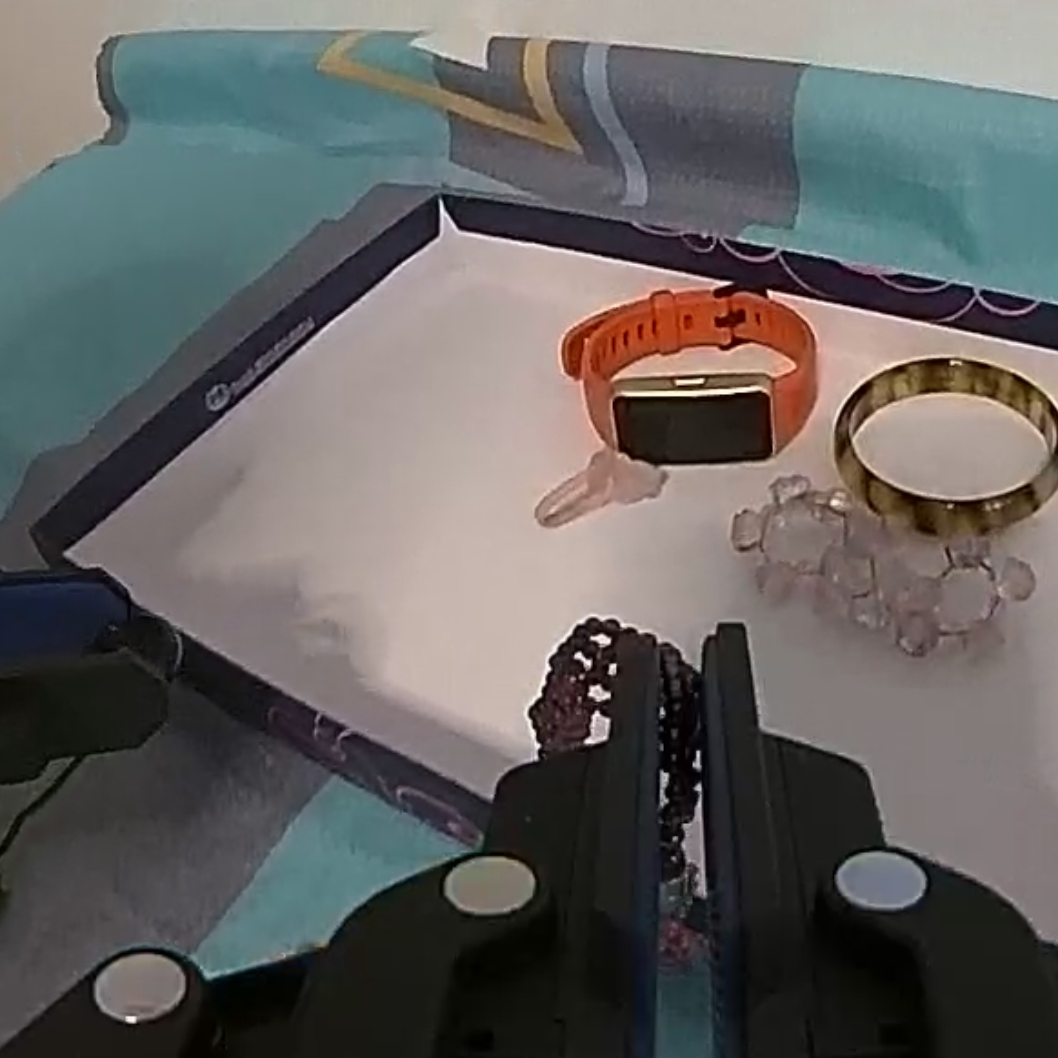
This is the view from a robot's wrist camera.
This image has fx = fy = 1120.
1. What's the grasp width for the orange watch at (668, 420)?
0.06 m
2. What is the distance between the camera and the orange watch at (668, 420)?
0.29 m
